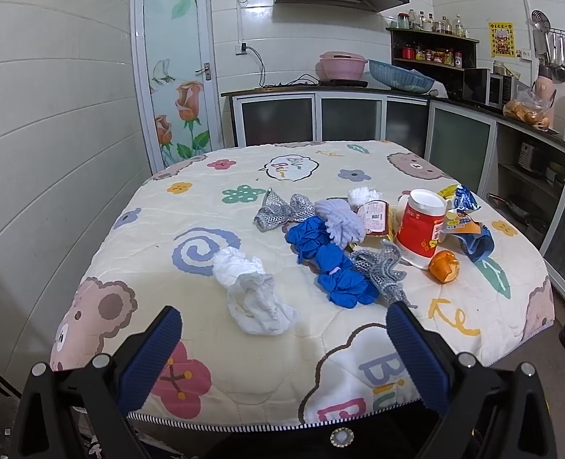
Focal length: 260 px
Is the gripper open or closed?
The gripper is open.
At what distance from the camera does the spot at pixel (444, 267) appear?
Around 273 millimeters.
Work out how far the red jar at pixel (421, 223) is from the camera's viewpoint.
The depth is 291 millimeters.
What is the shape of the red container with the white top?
The red container is cylindrical.
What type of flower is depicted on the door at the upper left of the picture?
The flowers depicted on the door appear to be roses.
